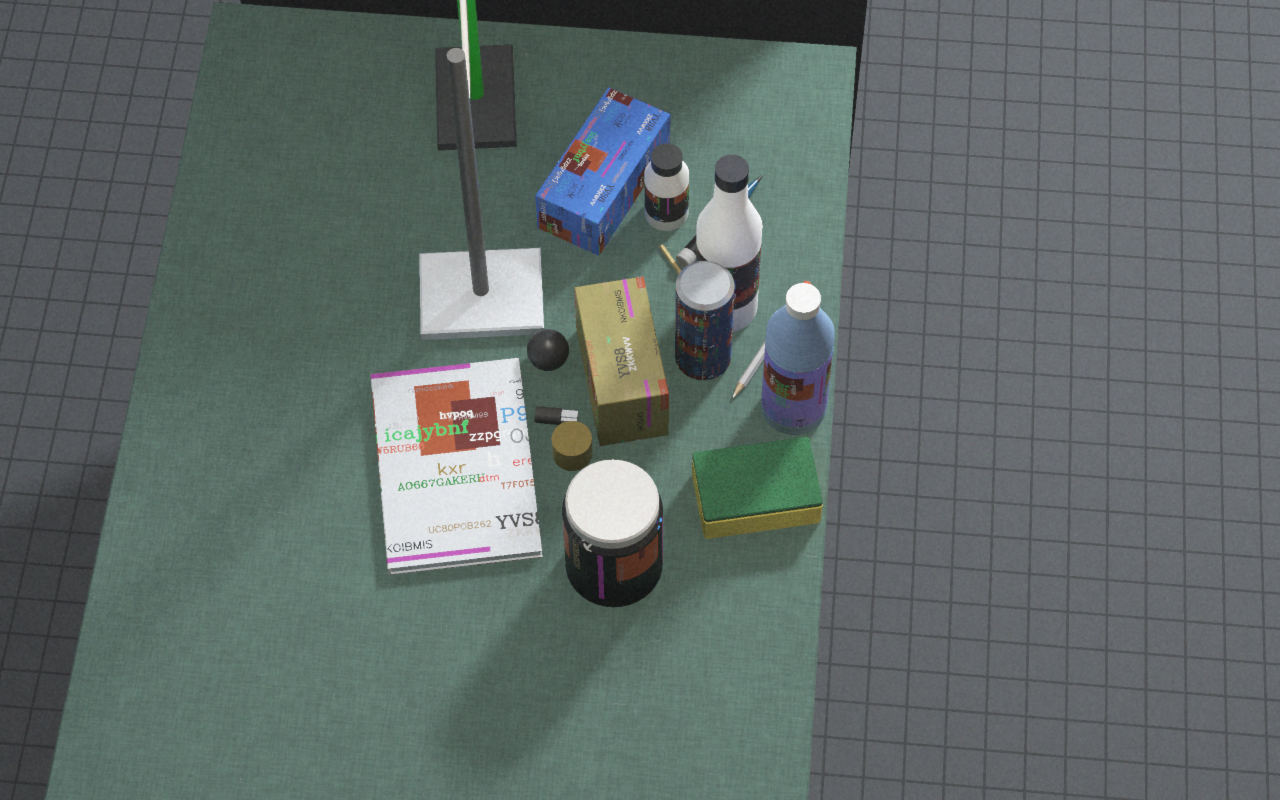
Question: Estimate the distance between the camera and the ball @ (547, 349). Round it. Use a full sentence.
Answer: The estimated depth of the ball @ (547, 349) from the camera is 2.5 m.

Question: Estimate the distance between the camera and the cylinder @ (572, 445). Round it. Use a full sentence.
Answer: The estimated depth of the cylinder @ (572, 445) from the camera is 2.5 m.

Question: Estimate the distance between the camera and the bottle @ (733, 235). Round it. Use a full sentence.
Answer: The estimated depth of the bottle @ (733, 235) from the camera is 2.4 m.

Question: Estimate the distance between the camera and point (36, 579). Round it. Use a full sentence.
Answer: The estimated depth of point (36, 579) from the camera is 3.5 m.

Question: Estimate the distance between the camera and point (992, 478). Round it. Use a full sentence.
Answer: The estimated depth of point (992, 478) from the camera is 3.5 m.

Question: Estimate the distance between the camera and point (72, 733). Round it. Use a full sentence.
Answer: The estimated depth of point (72, 733) from the camera is 2.4 m.

